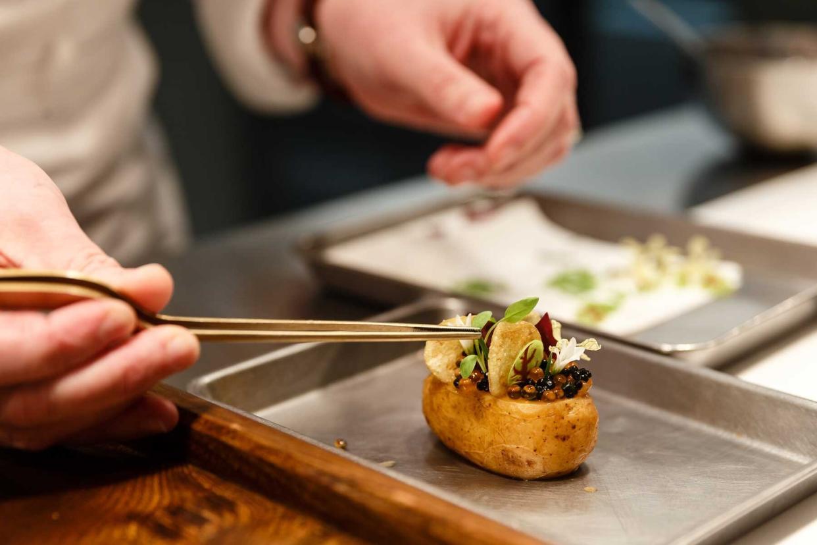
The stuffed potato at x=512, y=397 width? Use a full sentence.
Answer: A grasp on the stuffed potato at x=512, y=397 requires a jaw opening of about 0.059 metres.
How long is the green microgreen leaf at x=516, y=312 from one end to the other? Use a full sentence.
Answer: Taking its longest dimension, the green microgreen leaf at x=516, y=312 measures about 0.023 metres.
